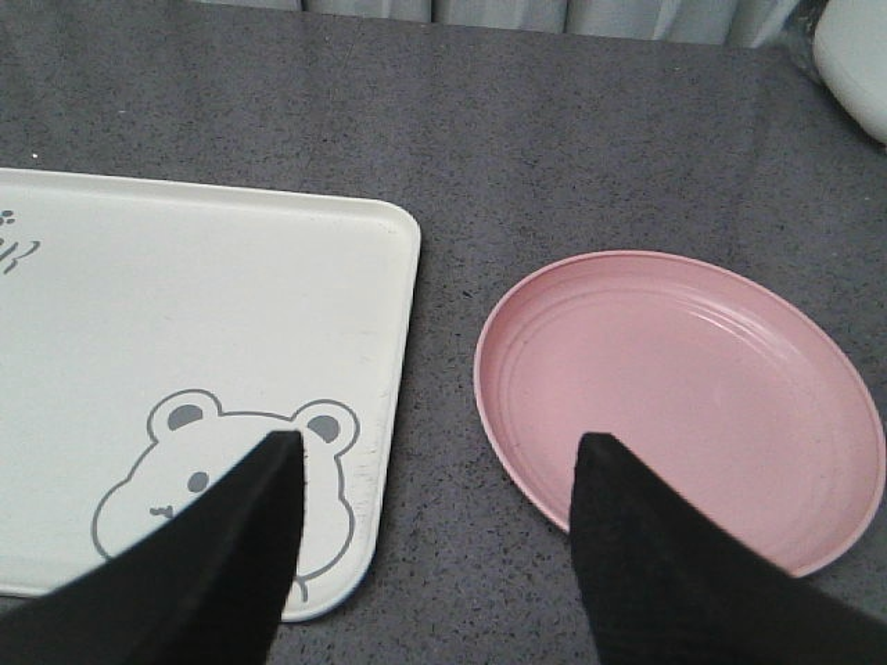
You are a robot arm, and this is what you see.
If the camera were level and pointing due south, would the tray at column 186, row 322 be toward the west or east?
east
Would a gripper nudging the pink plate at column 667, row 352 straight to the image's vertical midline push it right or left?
left
